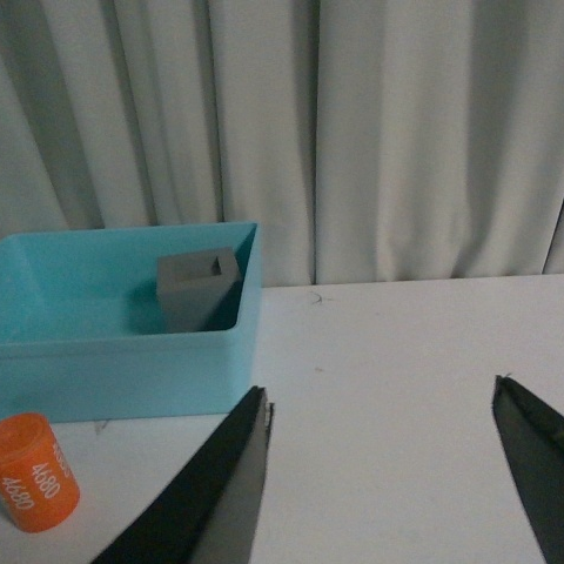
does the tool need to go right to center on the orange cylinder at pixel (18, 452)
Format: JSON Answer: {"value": false}
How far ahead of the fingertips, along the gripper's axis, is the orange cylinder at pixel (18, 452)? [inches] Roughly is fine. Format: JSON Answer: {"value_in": 6}
